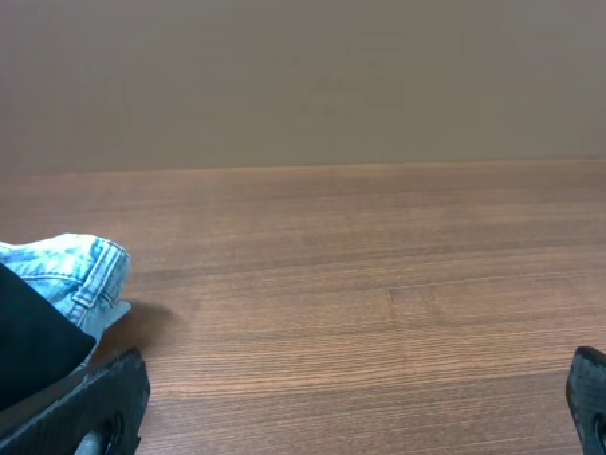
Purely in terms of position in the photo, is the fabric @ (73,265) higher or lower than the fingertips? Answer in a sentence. In the photo, the fabric @ (73,265) appears higher than the fingertips.
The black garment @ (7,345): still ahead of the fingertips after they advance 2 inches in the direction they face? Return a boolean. true
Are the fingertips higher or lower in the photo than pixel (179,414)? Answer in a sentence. In the photo, the fingertips appear higher than pixel (179,414).
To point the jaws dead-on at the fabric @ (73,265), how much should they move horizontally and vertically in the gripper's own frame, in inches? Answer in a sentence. To center the fabric @ (73,265) on the tool axis, the gripper moves 7.7 inches to the left and 3.5 inches down.
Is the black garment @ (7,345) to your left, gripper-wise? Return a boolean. true
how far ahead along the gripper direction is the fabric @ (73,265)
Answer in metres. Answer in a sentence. The approach-axis offset between the TCP and the fabric @ (73,265) is 0.178 metres.
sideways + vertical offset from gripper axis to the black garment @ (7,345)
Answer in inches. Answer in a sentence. Aligning the claw with the black garment @ (7,345) in the gripper's own frame takes 7.1 inches to the left and 3.3 inches down.
